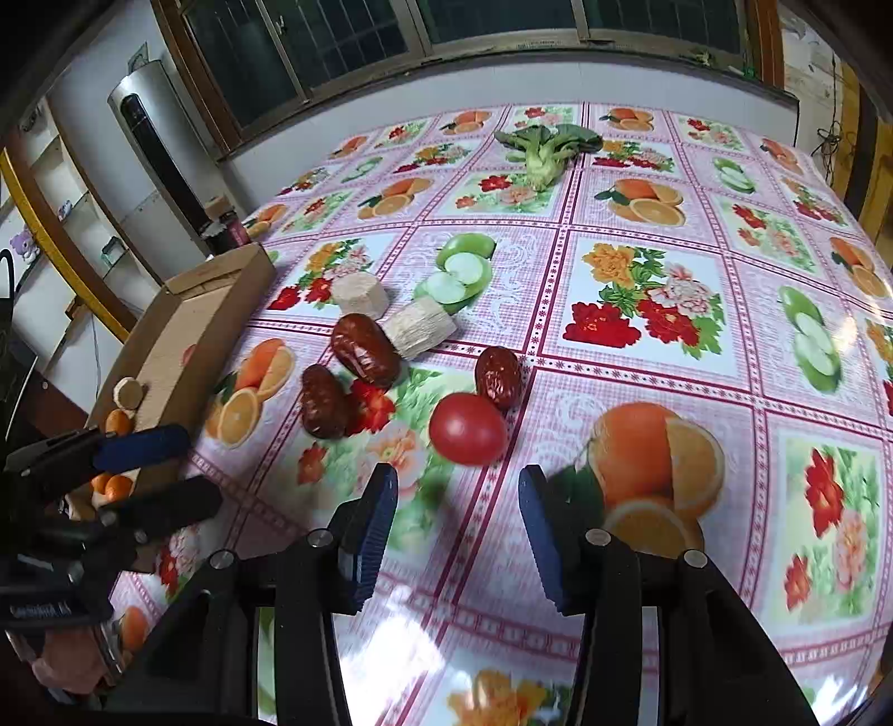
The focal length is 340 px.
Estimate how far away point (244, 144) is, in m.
1.298
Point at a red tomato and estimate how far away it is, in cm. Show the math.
Location: (466, 429)
Opposite edges: (428, 429), (505, 429)
Span in the image = 505 - 428 = 77 px
Real span ~ 3.1 cm
Distance from the camera = focal length * real span / span in the image = 340 * 3.1 / 77 = 13.7 cm
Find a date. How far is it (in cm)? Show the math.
Location: (497, 371)
Opposite edges: (475, 379), (521, 379)
Span in the image = 521 - 475 = 46 px
Real span ~ 2.0 cm
Distance from the camera = focal length * real span / span in the image = 340 * 2.0 / 46 = 14.8 cm
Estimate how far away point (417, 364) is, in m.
0.185
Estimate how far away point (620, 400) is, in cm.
14.4
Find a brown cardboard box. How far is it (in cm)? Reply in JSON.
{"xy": [202, 308], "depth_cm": 30.4}
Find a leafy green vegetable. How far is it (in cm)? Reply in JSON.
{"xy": [547, 152], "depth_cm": 26.1}
